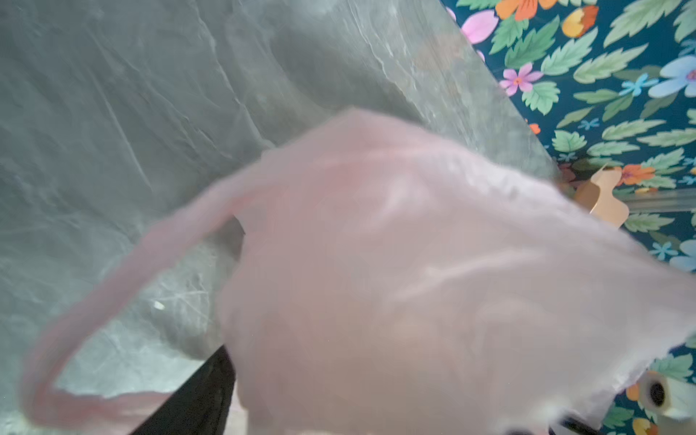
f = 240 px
more distant of the point at (372, 40) / the point at (207, 325) ... The point at (372, 40)
more distant of the point at (164, 311) / the point at (550, 117) ... The point at (550, 117)
more distant of the point at (88, 140) / the point at (245, 122) ... The point at (245, 122)
line length the point at (550, 117) to the point at (245, 122) ... 57.0 cm
the point at (79, 22) depth (from camera) ... 13.3 cm
Euclidean distance the point at (79, 22) to the point at (372, 40) ... 22.4 cm
the point at (164, 311) / the point at (207, 325) distance ... 2.6 cm
